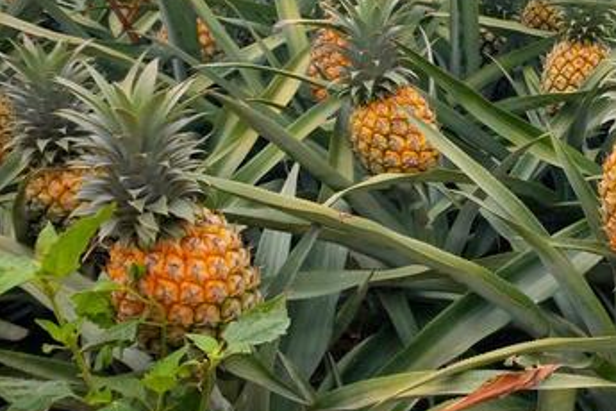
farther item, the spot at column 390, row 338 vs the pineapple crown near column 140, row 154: The spot at column 390, row 338.
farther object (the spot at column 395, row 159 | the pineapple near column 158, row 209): The spot at column 395, row 159.
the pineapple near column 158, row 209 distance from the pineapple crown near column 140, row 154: 5 cm.
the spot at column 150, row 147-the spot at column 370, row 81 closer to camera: The spot at column 150, row 147.
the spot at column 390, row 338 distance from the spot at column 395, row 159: 19 cm.
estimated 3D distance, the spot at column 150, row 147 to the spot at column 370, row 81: 35 cm.
